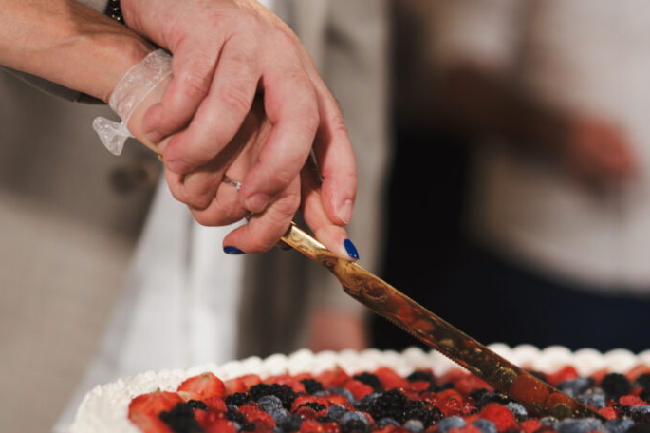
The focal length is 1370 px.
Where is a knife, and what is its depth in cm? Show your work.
Location: (441, 334)
Edges: (284, 235), (604, 419)
Apparent size = sqrt((604 - 284)**2 + (419 - 235)**2) = 369 px
True size ~ 21.6 cm
Distance = focal length * true size / apparent size = 1370 * 21.6 / 369 = 80.2 cm
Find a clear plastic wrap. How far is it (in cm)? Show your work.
Location: (132, 97)
Edges: (103, 143), (161, 50)
Apparent size = sqrt((161 - 103)**2 + (143 - 50)**2) = 110 px
True size ~ 6.5 cm
Distance = focal length * true size / apparent size = 1370 * 6.5 / 110 = 81.0 cm
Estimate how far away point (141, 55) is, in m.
0.823
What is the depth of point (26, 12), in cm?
82.2
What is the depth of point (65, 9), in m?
0.830
